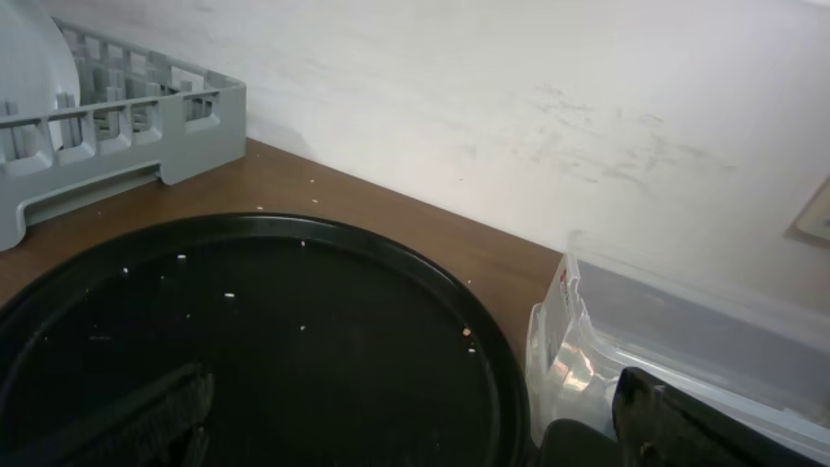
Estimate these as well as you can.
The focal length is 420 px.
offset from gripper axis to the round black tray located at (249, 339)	left 12 cm, down 14 cm
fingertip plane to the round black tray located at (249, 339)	18 cm
